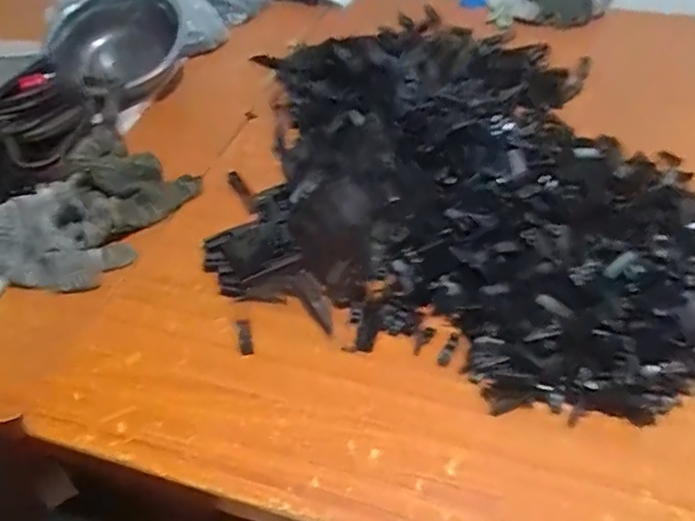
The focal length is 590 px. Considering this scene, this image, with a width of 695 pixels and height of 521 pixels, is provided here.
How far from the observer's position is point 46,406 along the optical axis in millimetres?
461

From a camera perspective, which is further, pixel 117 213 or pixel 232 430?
pixel 117 213

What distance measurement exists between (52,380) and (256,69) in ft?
1.891

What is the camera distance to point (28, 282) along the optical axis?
0.552 metres

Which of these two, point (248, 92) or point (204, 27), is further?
point (204, 27)

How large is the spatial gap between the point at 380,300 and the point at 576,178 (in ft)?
0.775

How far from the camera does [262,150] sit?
75.8 cm

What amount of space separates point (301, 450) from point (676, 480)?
10.72 inches

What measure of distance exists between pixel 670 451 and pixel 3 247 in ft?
1.986

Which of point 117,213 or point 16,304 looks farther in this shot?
point 117,213

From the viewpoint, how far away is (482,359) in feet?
1.653

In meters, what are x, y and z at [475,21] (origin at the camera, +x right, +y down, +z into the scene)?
(0.219, -0.409, 1.030)

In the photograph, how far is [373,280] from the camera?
56.6cm

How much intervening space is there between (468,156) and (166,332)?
0.368 meters

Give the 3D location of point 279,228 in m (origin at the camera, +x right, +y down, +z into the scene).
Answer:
(-0.069, -0.033, 0.597)

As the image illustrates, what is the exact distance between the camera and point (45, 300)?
0.545 metres

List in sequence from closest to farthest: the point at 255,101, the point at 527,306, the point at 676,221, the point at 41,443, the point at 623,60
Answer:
1. the point at 41,443
2. the point at 527,306
3. the point at 676,221
4. the point at 255,101
5. the point at 623,60

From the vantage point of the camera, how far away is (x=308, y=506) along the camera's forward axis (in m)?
0.422

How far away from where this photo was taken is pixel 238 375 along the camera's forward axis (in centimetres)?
49.4

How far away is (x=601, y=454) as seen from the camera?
18.07 inches

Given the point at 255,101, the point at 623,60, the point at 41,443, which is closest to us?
the point at 41,443

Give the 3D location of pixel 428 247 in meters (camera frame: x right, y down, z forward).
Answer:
(0.078, -0.012, 0.584)

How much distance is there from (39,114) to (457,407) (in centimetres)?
58.2
